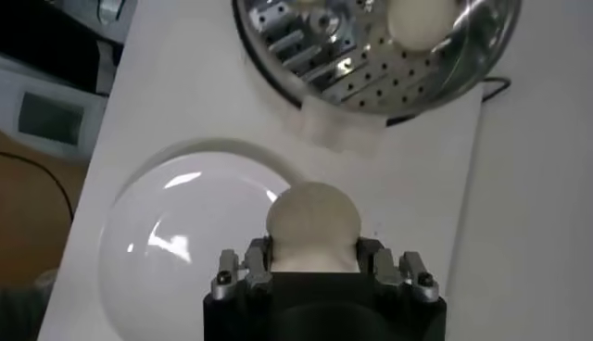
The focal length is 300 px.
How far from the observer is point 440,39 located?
0.342 metres

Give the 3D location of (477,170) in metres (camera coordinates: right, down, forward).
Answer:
(0.313, -0.002, 0.532)

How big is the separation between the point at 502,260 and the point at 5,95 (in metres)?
1.333

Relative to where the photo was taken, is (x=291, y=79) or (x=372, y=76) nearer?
(x=291, y=79)

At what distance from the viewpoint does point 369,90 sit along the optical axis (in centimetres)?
35.6

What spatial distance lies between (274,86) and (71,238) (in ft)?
1.222

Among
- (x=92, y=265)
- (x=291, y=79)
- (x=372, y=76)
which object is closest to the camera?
(x=291, y=79)

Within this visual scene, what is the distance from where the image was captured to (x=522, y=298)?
53.7 centimetres

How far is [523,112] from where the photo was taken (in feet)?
1.798

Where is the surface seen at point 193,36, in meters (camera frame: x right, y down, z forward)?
(-0.167, -0.211, 0.471)

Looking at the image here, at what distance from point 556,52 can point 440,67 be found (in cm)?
37.4

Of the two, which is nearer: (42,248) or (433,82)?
(433,82)

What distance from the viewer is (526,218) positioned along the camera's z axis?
54.2 centimetres

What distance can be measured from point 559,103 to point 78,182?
4.755 feet

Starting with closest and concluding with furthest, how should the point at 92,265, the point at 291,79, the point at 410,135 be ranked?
the point at 291,79 < the point at 92,265 < the point at 410,135

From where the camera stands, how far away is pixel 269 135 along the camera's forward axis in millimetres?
482

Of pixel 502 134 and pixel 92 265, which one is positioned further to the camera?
pixel 502 134

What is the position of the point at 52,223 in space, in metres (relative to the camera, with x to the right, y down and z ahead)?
(-0.925, 0.193, 1.122)

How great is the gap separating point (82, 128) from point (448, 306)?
107.5 cm

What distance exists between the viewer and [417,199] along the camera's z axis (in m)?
0.515

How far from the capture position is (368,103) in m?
0.356

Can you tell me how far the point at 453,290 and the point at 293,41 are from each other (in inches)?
18.84

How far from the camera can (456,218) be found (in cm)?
52.5
